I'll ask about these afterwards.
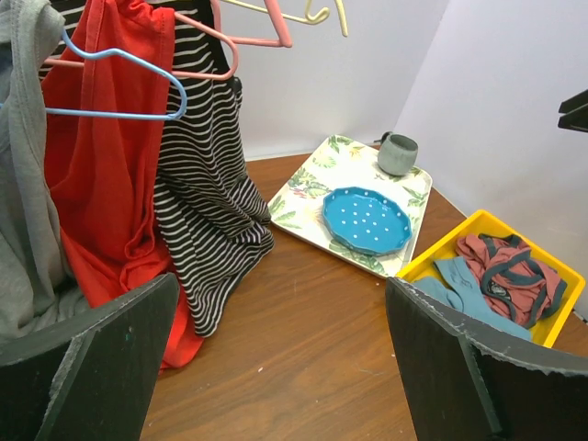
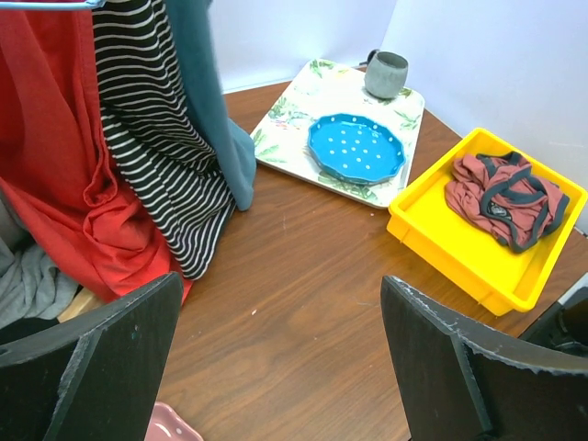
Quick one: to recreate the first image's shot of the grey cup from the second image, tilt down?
no
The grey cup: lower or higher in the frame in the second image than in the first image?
higher
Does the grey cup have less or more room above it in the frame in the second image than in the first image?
less
